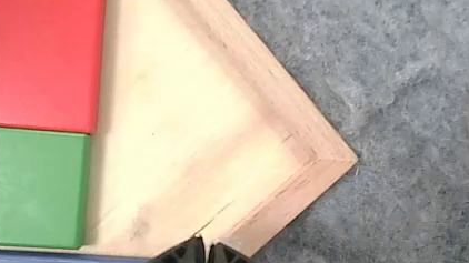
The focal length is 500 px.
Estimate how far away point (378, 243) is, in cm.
17.6
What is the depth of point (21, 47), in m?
0.16
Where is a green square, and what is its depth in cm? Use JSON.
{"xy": [23, 186], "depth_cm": 15.6}
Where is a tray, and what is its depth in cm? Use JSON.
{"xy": [255, 64], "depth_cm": 16.9}
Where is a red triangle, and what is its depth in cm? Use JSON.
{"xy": [32, 53], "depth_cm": 15.8}
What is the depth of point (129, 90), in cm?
16.7
